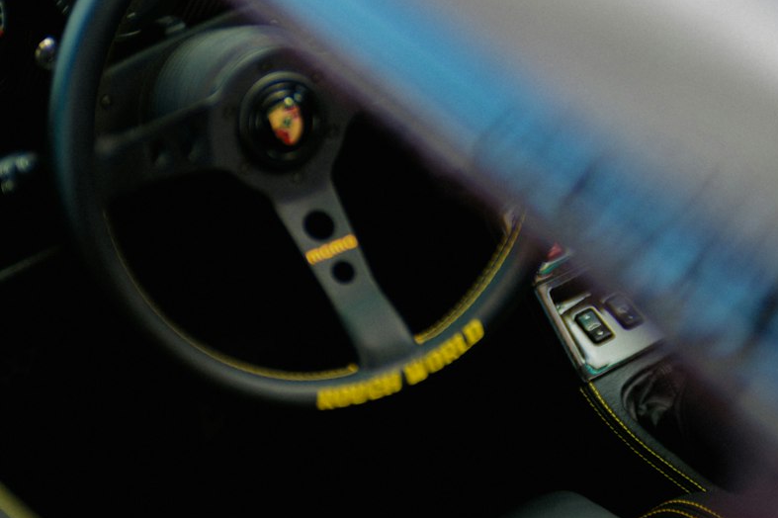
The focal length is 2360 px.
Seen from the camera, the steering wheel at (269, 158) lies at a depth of 1.71 m.
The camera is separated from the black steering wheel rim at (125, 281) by 1.66 m.
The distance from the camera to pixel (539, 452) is 1.85 m.
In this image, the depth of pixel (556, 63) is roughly 1.11 m.
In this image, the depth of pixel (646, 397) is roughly 1.77 m.
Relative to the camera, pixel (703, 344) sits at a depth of 1.08 m.
